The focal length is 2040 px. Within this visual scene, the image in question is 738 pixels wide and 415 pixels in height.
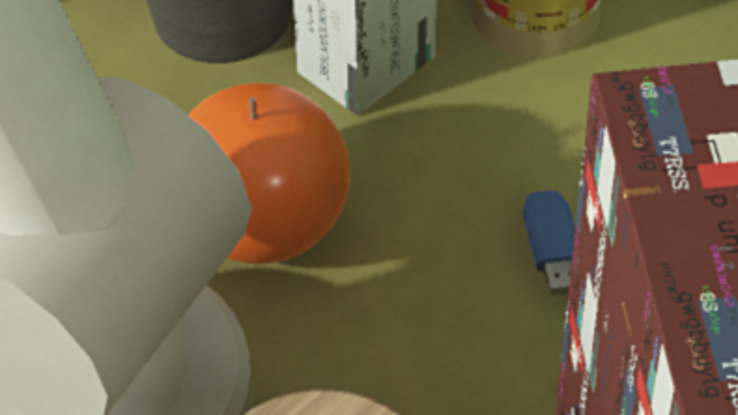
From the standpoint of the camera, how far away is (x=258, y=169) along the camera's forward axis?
28.48 inches

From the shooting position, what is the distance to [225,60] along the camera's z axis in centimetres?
83.2

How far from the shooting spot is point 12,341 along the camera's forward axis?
62.1cm

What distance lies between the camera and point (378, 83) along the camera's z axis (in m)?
0.811

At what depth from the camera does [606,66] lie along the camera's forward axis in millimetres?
830
